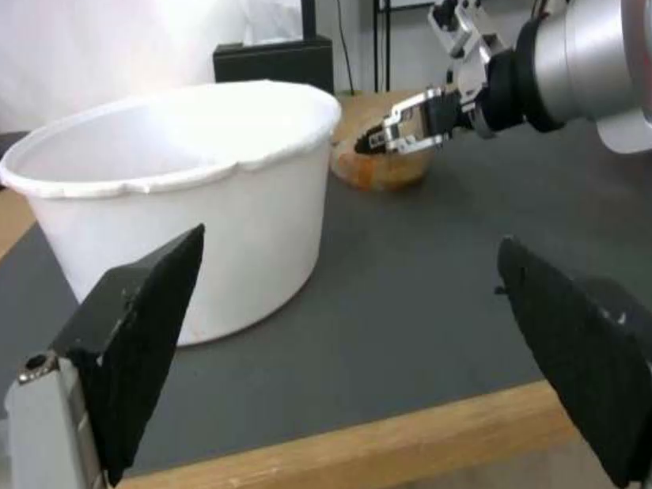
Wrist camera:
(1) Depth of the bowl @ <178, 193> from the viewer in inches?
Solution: 7.5 inches
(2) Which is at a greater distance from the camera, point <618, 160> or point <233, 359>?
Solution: point <618, 160>
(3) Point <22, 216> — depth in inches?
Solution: 16.5 inches
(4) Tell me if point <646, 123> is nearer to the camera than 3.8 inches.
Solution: no
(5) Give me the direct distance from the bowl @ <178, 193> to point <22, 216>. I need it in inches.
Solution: 13.9 inches
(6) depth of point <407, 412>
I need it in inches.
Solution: 7.7 inches
